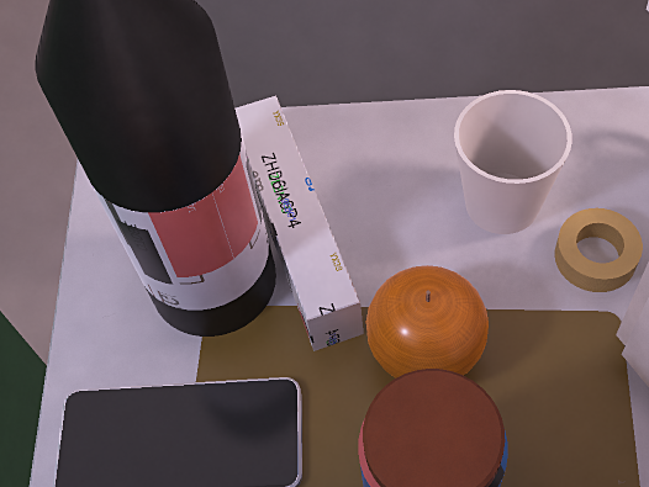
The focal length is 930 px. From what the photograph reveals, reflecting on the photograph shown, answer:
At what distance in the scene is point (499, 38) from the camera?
0.902 m

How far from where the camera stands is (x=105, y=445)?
589 millimetres

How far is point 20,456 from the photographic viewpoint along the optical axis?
42.41 inches

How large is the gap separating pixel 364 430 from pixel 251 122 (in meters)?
0.279

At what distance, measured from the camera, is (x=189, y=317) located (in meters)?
0.608

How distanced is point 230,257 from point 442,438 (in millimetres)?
178

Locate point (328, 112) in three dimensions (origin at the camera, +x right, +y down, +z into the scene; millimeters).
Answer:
(3, -102, 724)

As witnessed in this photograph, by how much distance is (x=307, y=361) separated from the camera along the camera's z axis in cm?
61.6

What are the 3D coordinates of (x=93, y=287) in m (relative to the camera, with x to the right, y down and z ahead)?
(-0.162, 0.031, 0.660)

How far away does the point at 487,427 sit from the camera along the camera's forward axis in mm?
455

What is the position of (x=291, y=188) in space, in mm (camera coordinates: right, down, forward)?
(-22, -38, 630)

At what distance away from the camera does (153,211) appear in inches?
19.60

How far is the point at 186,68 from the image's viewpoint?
1.425 feet

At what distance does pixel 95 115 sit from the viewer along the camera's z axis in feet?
1.418
